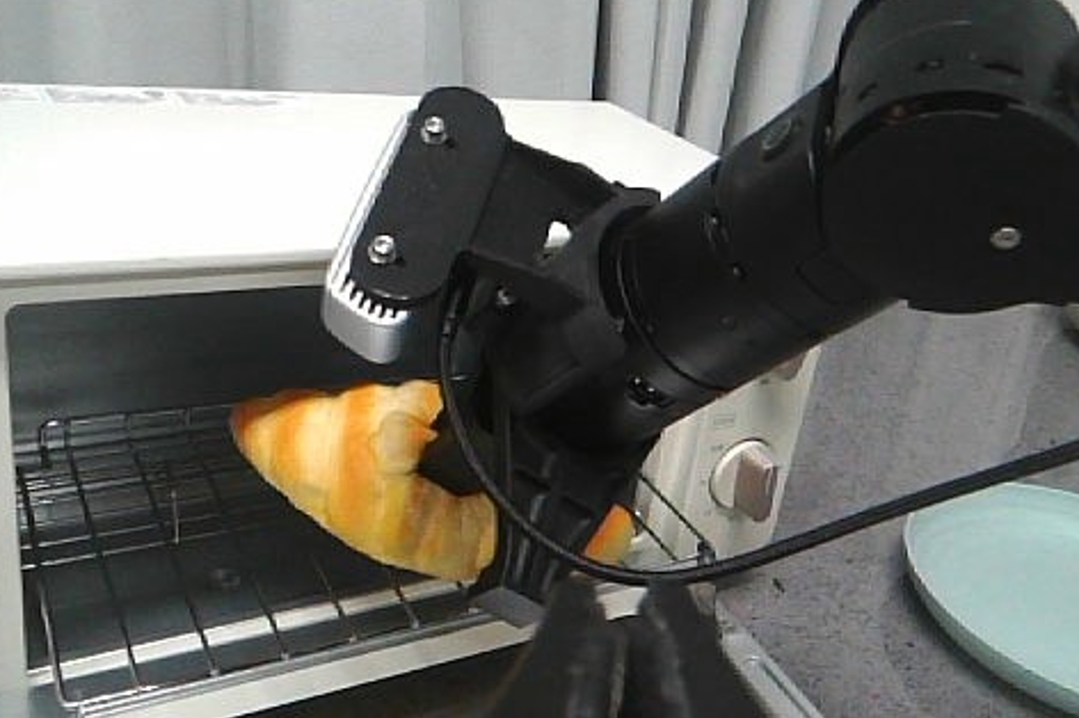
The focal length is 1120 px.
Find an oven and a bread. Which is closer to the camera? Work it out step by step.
Oven: at (113, 250), depth ~ 33.4 cm
Bread: at (341, 451), depth ~ 41.1 cm
Comparison: 33.4 < 41.1
Closer to the camera: oven
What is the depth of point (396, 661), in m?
0.433
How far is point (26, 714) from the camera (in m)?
0.377
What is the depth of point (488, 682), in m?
0.477
